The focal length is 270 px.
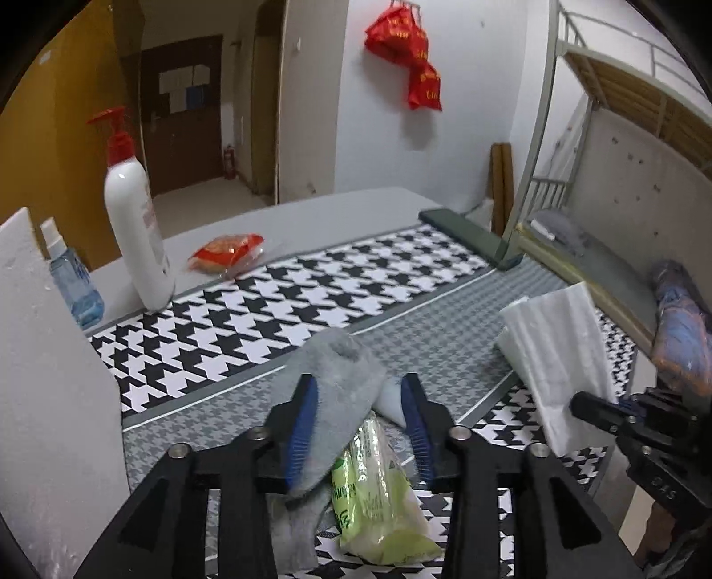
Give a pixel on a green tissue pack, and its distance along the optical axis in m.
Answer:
(378, 495), 0.105 m

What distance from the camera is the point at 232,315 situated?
8.97 inches

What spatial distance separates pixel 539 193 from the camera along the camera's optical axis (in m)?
1.21

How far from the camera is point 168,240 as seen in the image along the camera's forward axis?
0.32 metres

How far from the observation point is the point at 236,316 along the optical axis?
228 millimetres

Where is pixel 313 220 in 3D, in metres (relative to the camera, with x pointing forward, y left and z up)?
(0.377, 0.065, 0.129)

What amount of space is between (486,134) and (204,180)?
3286 millimetres

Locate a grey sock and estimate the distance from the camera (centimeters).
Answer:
(329, 401), 13.6 centimeters

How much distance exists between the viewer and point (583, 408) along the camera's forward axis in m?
0.12

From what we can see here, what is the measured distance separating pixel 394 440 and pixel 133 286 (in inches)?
12.70

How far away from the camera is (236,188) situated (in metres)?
2.65

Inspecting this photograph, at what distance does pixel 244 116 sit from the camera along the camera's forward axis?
212.6 centimetres

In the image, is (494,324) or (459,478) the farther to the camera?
(494,324)

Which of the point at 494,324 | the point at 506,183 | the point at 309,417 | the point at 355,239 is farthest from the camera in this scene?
the point at 506,183

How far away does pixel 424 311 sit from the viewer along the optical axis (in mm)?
252

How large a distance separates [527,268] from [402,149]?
1262 mm

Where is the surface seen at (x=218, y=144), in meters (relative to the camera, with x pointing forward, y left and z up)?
(2.719, 1.792, 2.118)

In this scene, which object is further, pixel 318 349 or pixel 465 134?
pixel 465 134

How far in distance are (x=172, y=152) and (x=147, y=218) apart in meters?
3.60
